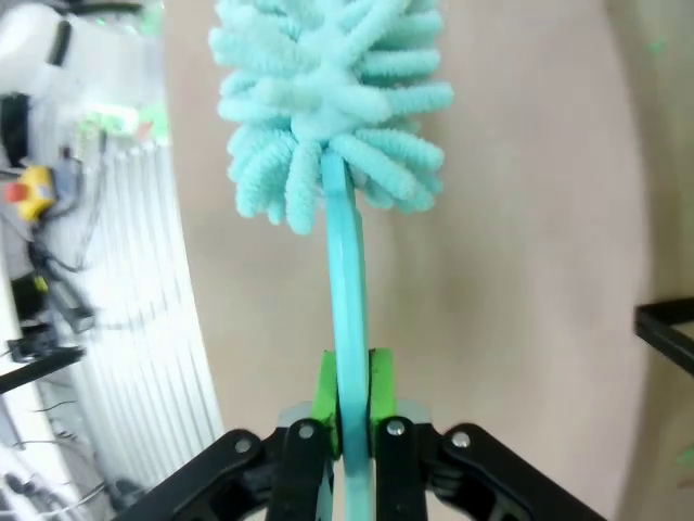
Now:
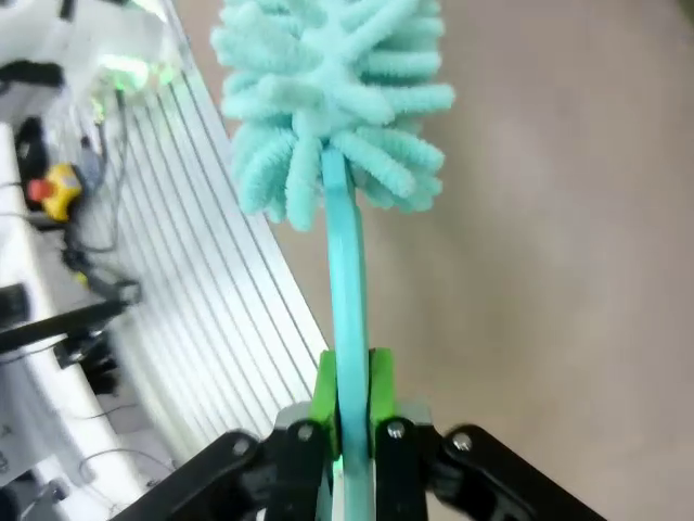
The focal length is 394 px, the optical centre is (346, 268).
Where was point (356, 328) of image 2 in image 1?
moved
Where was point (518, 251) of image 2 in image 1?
hidden
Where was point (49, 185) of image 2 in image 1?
[24, 188]
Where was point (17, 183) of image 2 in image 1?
out of view
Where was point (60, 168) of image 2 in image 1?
[37, 173]
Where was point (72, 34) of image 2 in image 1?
[60, 78]
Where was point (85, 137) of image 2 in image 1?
[66, 148]
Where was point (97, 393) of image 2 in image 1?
[43, 391]
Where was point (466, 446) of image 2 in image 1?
on the gripper
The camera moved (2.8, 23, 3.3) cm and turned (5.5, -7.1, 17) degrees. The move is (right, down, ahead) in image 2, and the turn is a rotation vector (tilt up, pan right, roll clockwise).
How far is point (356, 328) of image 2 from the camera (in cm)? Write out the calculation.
Same point in image 1: it moved, so can't triangulate
Depth ≈ 11.2 cm
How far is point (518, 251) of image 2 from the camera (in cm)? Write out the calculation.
Same point in image 1: hidden, so can't triangulate
Depth ≈ 28.2 cm
